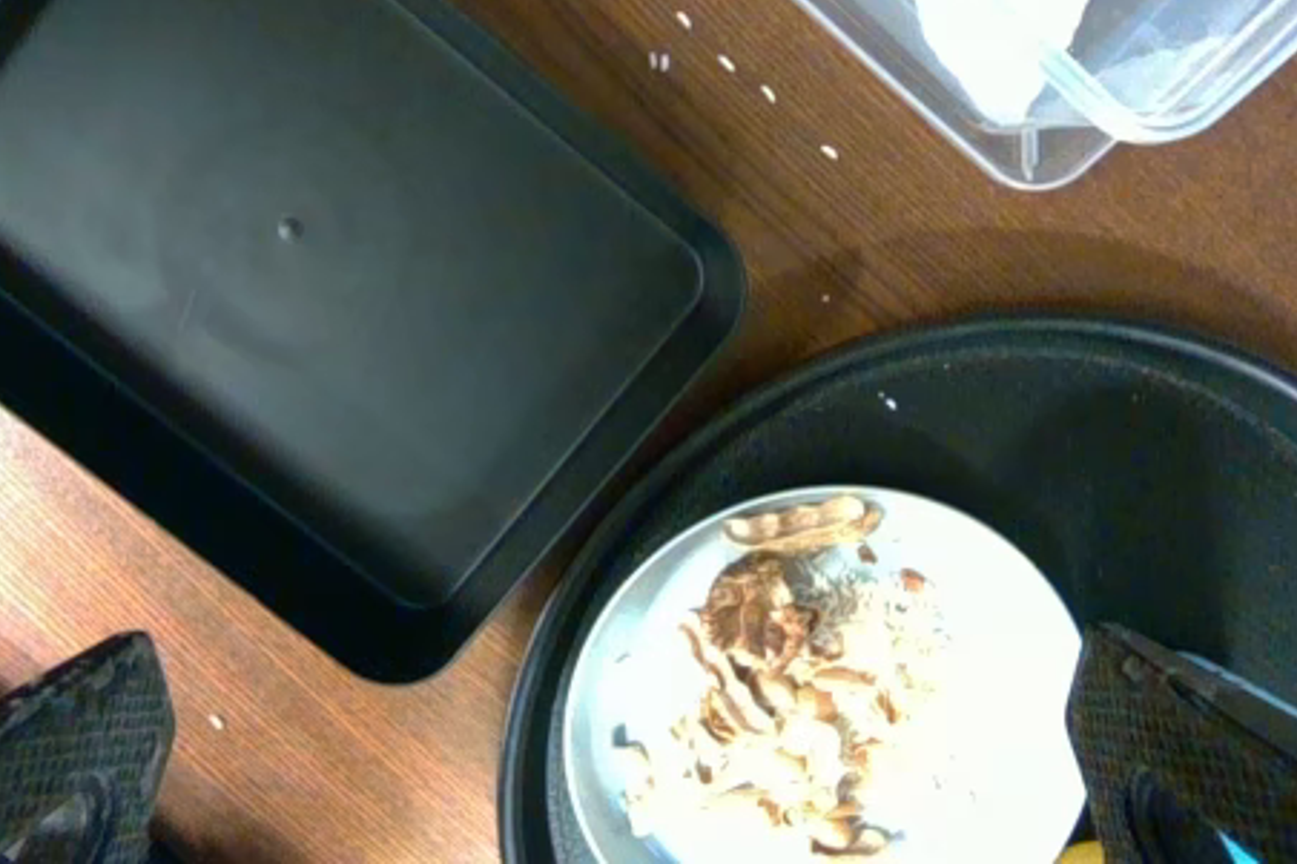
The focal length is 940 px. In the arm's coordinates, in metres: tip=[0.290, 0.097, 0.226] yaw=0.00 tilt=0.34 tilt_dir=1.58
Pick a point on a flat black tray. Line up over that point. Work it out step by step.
Flat black tray: pixel (282, 262)
Going straight down, the gripper lands at: (627, 369)
Offset right in the image: about -0.121 m
Offset up in the image: about 0.037 m
Image right, in the arm's axes = (cos(yaw), sin(yaw)) = (cos(0.00), sin(0.00)) = (1.000, 0.000)
Image up, in the arm's axes = (-sin(yaw), cos(yaw)) = (0.000, 1.000)
Move = offset right * image right + offset up * image up = -0.121 * (1.000, 0.000) + 0.037 * (0.000, 1.000) = (-0.121, 0.037) m
Target = tip + move = (0.290, 0.097) + (-0.121, 0.037) = (0.169, 0.134) m
Length of the move = sqrt((-0.121)^2 + 0.037^2) = 0.127 m
Lined up already (within 0.02 m)? 0.127 >= 0.02, so no
